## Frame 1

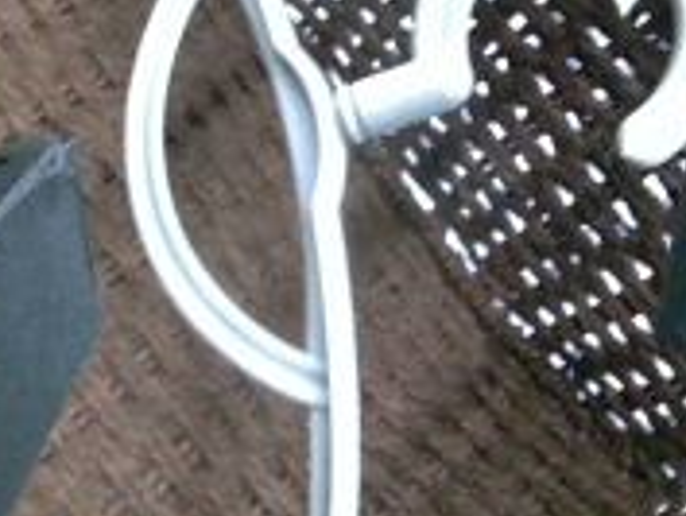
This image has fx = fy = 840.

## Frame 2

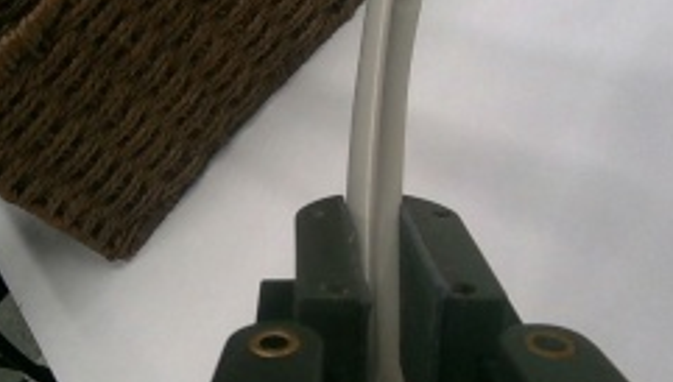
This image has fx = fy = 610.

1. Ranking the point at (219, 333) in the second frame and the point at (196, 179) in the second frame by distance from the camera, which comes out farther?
the point at (196, 179) in the second frame
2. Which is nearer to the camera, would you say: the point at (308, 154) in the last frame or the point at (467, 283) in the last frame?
the point at (467, 283) in the last frame
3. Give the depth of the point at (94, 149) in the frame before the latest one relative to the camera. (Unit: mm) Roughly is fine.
~241 millimetres
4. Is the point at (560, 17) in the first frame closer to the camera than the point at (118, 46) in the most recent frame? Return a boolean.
true
